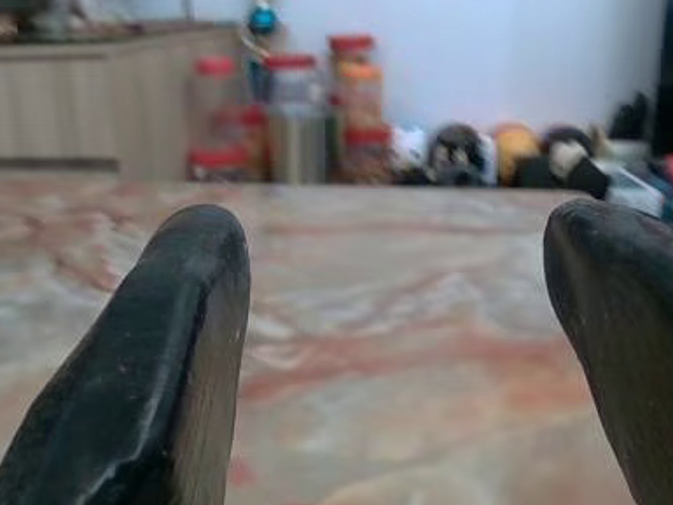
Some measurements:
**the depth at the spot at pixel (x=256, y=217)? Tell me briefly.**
Maybe 27.8 inches.

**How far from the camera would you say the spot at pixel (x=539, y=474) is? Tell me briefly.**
The spot at pixel (x=539, y=474) sits about 13.1 inches away.

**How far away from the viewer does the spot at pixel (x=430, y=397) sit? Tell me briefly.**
I'd estimate 15.6 inches.

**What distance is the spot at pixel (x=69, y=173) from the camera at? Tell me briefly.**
The spot at pixel (x=69, y=173) sits about 38.5 inches away.

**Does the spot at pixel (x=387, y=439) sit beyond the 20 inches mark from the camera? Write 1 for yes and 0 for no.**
0

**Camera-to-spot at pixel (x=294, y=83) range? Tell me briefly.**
Close to 51.4 inches.

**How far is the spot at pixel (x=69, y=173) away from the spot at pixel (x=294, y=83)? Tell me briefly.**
Around 19.3 inches, point to point.

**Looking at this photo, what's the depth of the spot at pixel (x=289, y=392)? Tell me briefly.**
The spot at pixel (x=289, y=392) sits about 15.9 inches away.

